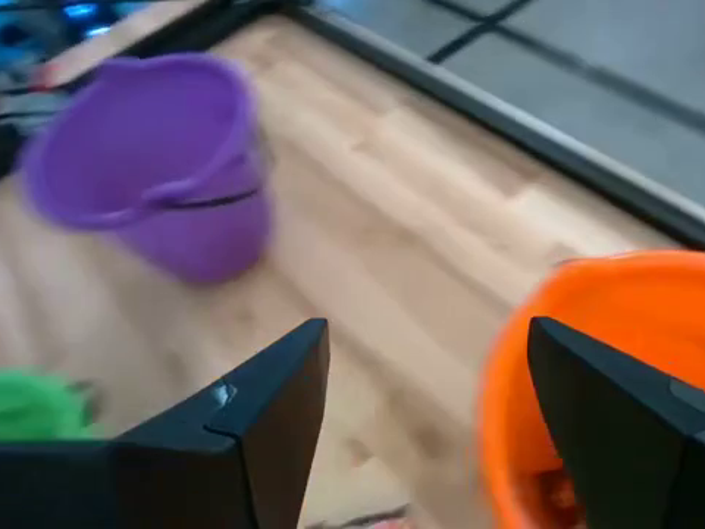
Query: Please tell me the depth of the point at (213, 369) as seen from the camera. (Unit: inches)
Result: I'd say 15.1 inches.
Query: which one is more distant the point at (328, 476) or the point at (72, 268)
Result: The point at (72, 268) is further.
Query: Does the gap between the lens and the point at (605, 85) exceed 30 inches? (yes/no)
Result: Yes
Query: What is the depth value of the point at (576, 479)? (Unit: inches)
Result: That's 3.3 inches.
